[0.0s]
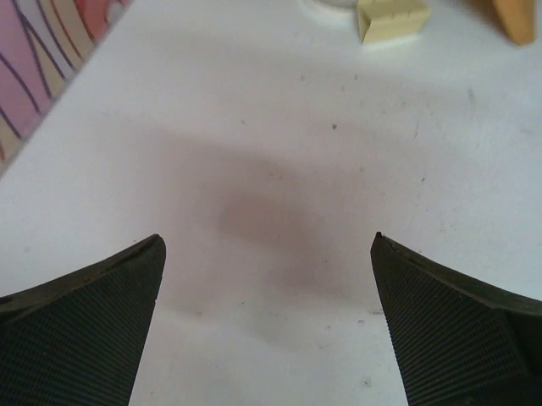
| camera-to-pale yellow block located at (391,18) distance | 26.2 cm. |
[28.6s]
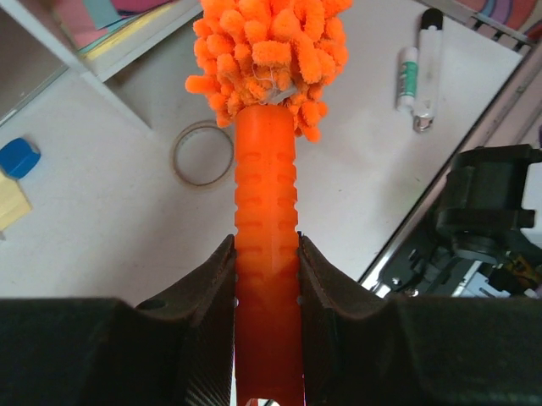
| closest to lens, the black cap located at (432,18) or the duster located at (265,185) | The duster. |
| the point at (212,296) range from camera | 8.0 cm. |
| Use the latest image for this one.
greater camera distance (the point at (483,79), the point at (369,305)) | The point at (483,79). |
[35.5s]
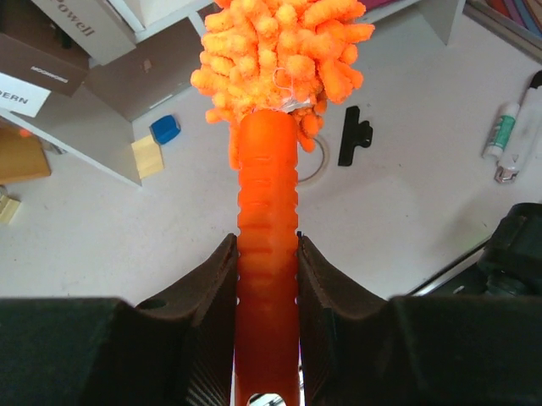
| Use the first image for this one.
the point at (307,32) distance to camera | 28.3 cm. |
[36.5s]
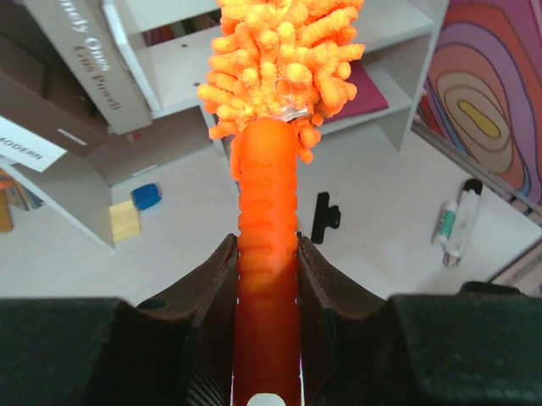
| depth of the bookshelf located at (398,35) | 42.1 cm. |
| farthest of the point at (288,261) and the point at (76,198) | The point at (76,198). |
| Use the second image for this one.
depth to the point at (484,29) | 44.4 cm. |
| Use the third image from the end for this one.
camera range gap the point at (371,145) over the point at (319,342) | 33.3 cm. |
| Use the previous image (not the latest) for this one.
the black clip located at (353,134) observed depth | 49.6 cm. |
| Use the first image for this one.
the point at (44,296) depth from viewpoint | 7.9 cm. |
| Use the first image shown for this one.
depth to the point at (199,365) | 18.6 cm. |
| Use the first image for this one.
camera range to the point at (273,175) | 23.1 cm. |
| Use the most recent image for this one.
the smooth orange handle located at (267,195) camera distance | 13.2 cm. |
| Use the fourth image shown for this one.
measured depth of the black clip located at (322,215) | 56.5 cm. |
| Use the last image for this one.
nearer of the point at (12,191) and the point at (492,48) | The point at (492,48). |
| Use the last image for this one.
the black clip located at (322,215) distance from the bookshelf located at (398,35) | 28.8 cm. |
